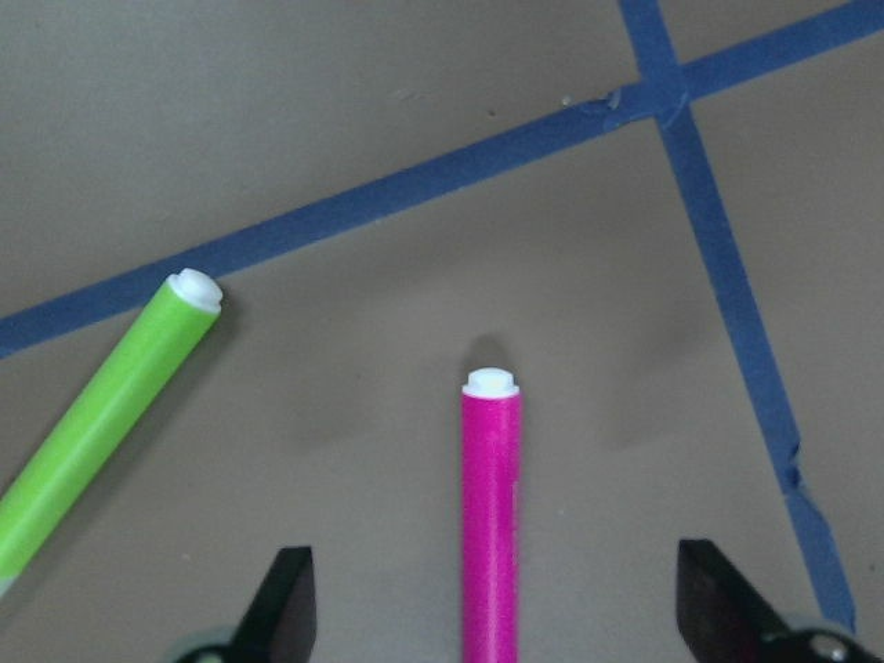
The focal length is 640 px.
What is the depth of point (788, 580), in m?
0.182
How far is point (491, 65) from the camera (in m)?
0.171
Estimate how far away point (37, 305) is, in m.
0.175
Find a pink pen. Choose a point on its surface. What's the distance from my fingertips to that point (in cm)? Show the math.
Where the fingertips would meet: at (492, 562), depth ≈ 16.0 cm
Pink pen: at (489, 401), depth ≈ 16.6 cm
Ahead = object depth − fingertip depth = 16.6 − 16.0 = 0.6 cm
Right of the fingertips ≈ 0.0 cm
Down from the fingertips ≈ -4.0 cm
Total distance = √(ahead² + right² + down²) = √(0.6² + 0.0² + (-4.0)²) = 4.0 cm
